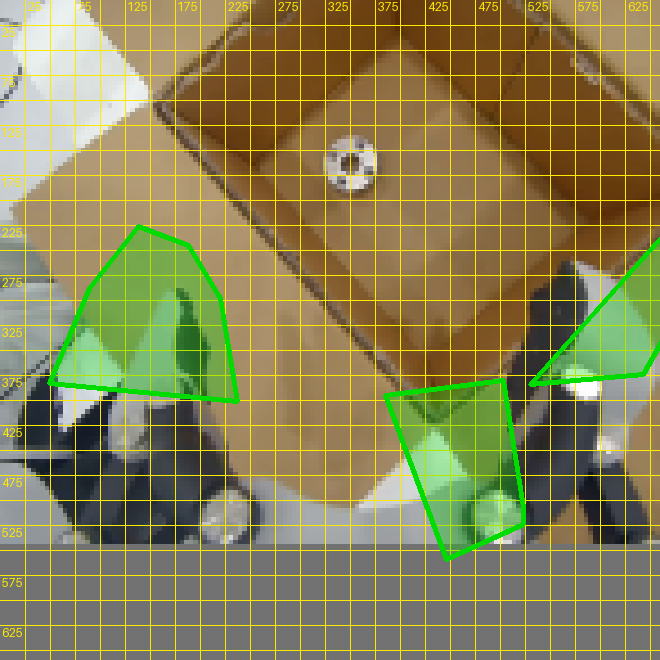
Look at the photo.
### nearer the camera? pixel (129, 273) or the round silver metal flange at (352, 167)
Of pixel (129, 273) and the round silver metal flange at (352, 167), the one in front from the camera's view is pixel (129, 273).

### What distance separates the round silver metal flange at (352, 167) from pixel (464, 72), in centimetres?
The direct distance between the round silver metal flange at (352, 167) and pixel (464, 72) works out to 14.6 cm.

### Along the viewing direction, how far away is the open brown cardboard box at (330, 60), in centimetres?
The open brown cardboard box at (330, 60) lies at roughly 34.9 cm from the camera.

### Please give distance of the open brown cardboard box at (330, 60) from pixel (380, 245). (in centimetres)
The distance from the open brown cardboard box at (330, 60) to pixel (380, 245) is 19.0 cm.

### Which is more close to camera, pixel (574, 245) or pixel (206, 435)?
Between pixel (574, 245) and pixel (206, 435), the one that comes first in depth is pixel (206, 435).

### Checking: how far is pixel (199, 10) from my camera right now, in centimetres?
The distance from the camera to pixel (199, 10) is 26.0 cm.

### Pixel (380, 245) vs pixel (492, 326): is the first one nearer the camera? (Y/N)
N

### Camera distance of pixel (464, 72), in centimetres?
The camera sees pixel (464, 72) at a depth of 33.4 cm.

